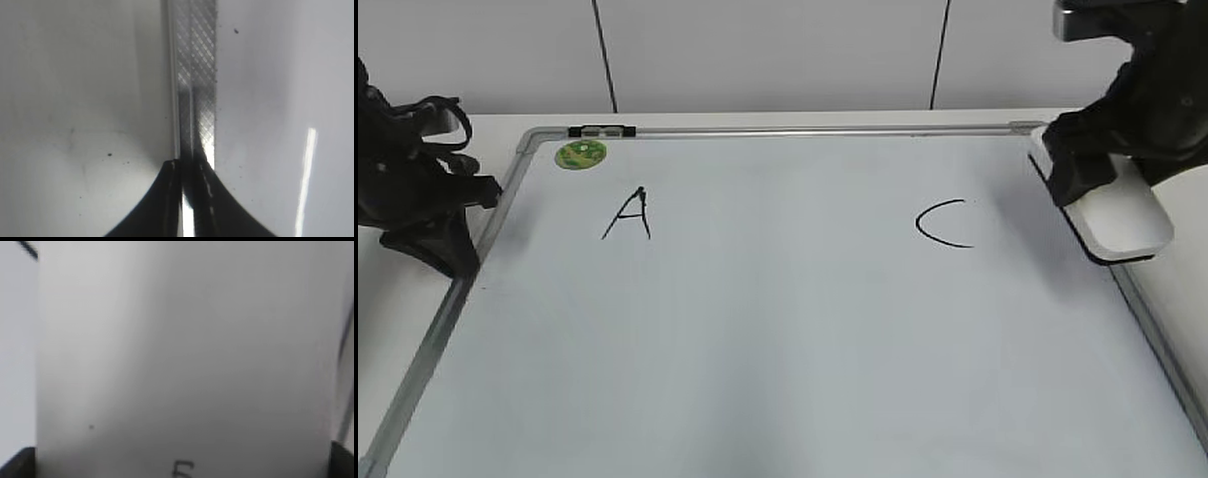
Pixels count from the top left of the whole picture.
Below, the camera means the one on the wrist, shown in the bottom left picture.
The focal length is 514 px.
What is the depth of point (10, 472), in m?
0.101
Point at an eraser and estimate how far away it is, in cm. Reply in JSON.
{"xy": [181, 410], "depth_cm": 10.4}
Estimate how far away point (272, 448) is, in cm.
10.5
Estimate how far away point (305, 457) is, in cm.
10.7
